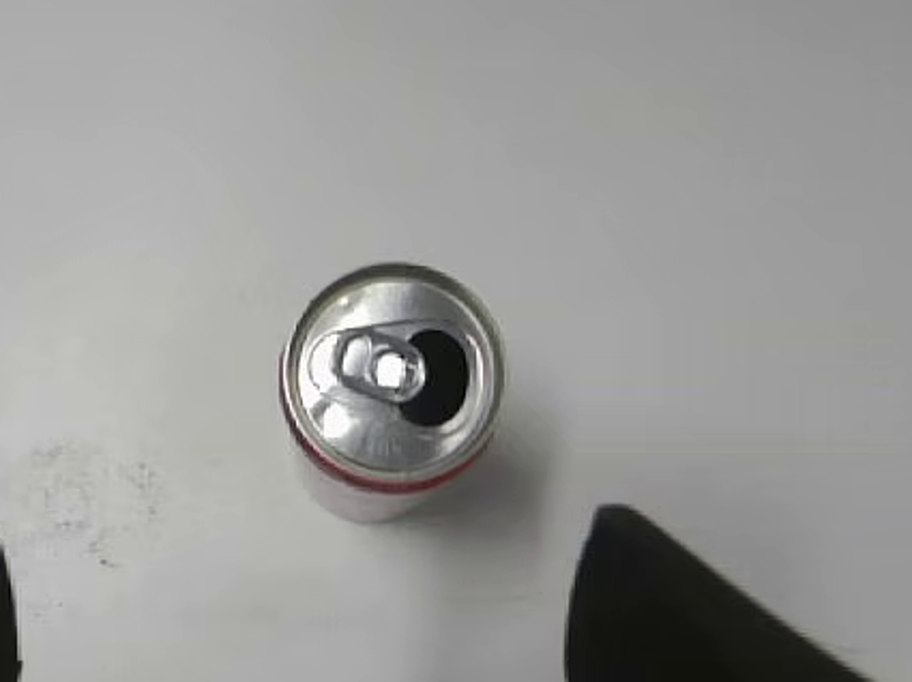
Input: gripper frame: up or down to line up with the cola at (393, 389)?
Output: down
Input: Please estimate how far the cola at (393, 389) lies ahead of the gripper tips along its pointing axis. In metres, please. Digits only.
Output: 0.125
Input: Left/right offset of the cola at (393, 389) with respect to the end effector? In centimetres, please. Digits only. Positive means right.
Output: 2.5
